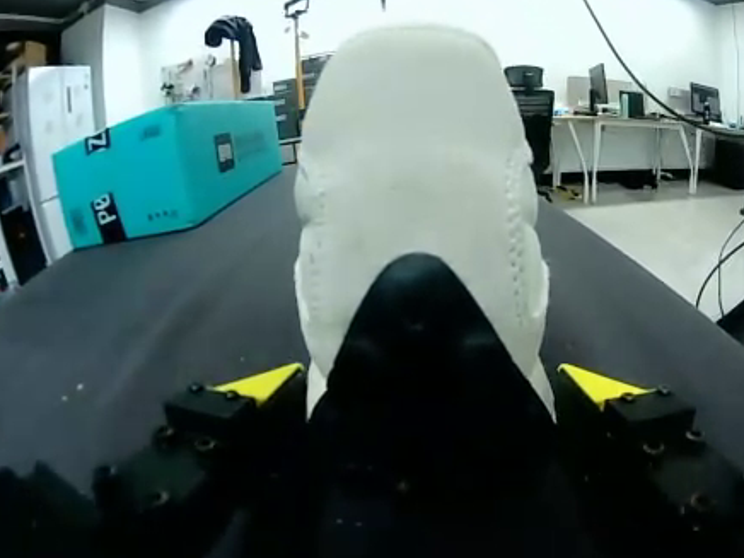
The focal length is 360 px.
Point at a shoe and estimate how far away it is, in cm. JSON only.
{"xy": [415, 159], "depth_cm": 7.2}
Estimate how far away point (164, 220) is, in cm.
36.6
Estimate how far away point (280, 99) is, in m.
2.603
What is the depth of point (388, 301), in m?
0.069
